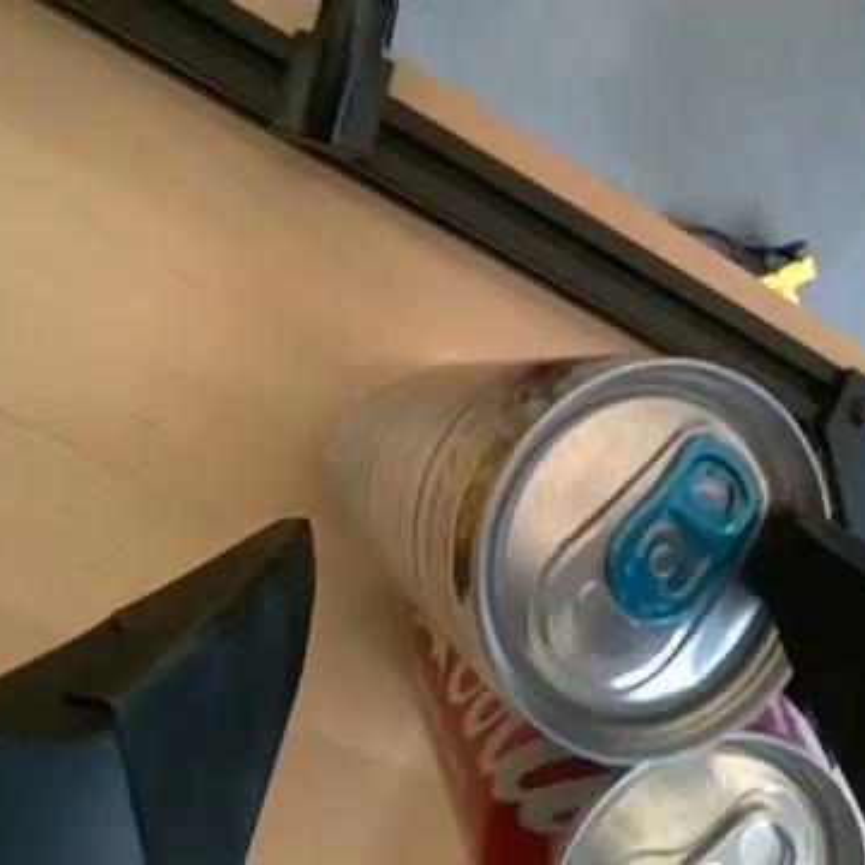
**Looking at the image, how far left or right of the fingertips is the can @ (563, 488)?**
right: 0.001 m

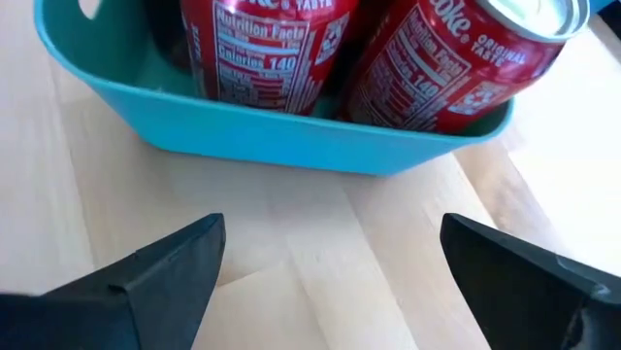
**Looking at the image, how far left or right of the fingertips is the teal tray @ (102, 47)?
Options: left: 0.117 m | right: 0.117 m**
left: 0.117 m

